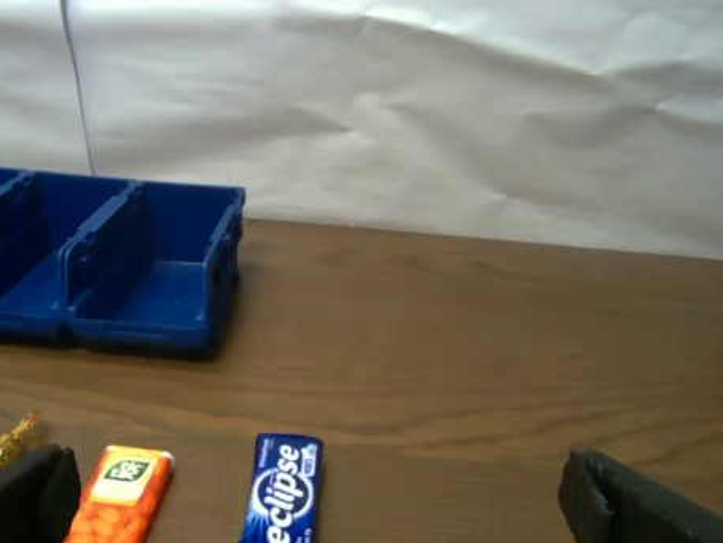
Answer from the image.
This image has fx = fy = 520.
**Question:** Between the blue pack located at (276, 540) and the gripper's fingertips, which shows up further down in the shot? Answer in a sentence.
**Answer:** The blue pack located at (276, 540) is further down in the shot.

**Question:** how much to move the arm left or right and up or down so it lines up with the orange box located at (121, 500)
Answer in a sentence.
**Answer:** Depth aside, aligning with the orange box needs a move of 104 mm to the left and 141 mm down.

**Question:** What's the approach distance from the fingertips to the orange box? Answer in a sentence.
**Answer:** Depth-wise, along the approach, the orange box lies in front of the fingers by 103 mm.

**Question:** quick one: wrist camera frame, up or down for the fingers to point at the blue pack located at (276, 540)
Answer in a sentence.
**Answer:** As shown by the wrist cam, the gripper reaches the blue pack located at (276, 540) in aim by moving down.

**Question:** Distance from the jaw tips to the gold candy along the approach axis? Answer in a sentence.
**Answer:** Depth-wise, along the approach, the gold candy lies in front of the fingers by 132 mm.

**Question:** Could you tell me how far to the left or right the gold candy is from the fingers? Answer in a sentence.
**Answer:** The left-right offset of the gold candy with respect to the end effector is 180 mm to the left.

